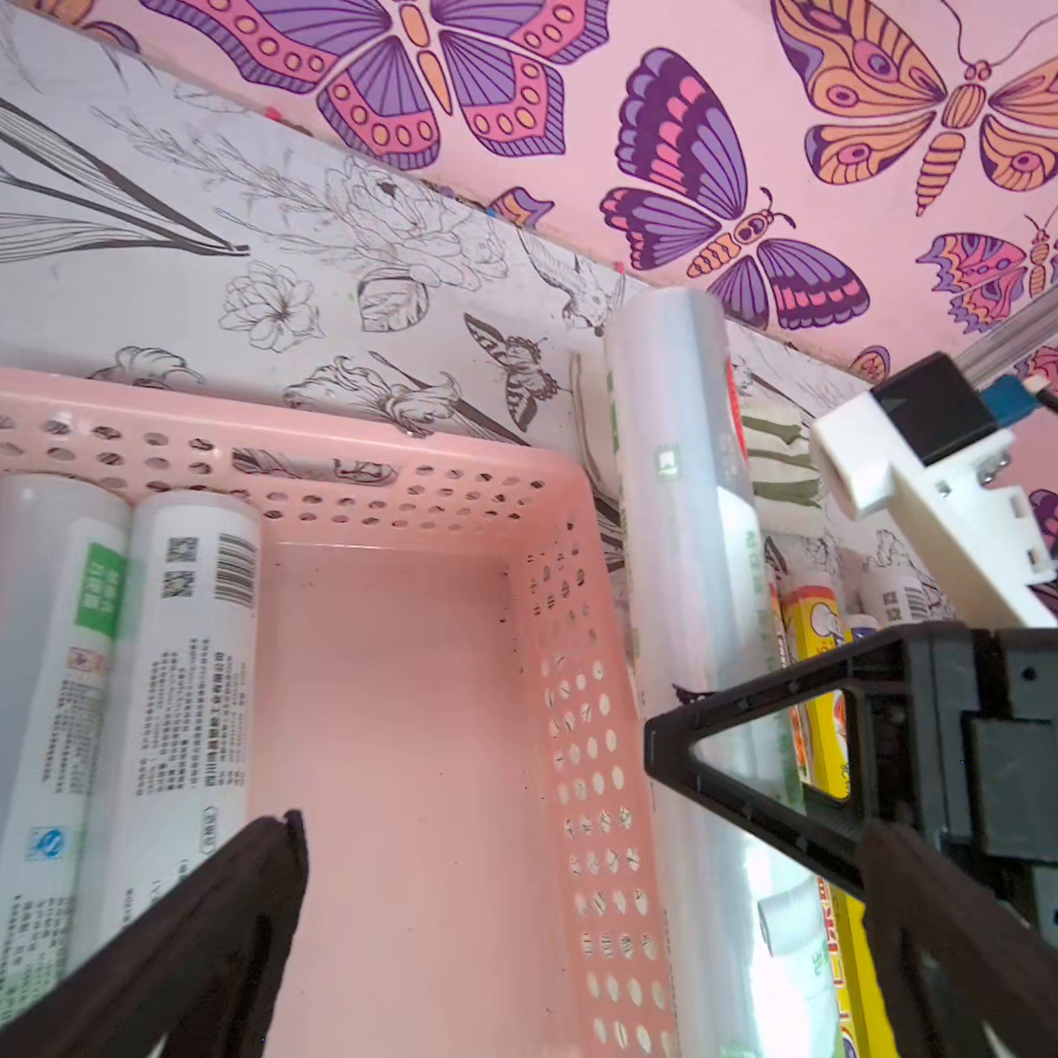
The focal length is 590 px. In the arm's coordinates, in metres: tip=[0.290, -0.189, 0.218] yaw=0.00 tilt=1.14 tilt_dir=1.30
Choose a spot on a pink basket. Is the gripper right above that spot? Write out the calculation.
Pink basket: pixel (444, 714)
Going straight down, the gripper lands at: (338, 911)
Gap right in the picture ≈ 0.033 m
Gap up in the picture ≈ 0.079 m
Picture right, in the arm's axes = (cos(yaw), sin(yaw)) = (cos(0.00), sin(0.00)) = (1.000, 0.000)
Picture up, in the arm's axes = (-sin(yaw), cos(yaw)) = (0.000, 1.000)
Move = gap right * picture right + gap up * picture up = 0.033 * (1.000, 0.000) + 0.079 * (0.000, 1.000) = (0.033, 0.079) m
Goal = tip + move = (0.290, -0.189) + (0.033, 0.079) = (0.323, -0.110) m
Length of the move = sqrt(0.033^2 + 0.079^2) = 0.086 m
Lined up (within 0.02 m)? 0.086 >= 0.02, so no
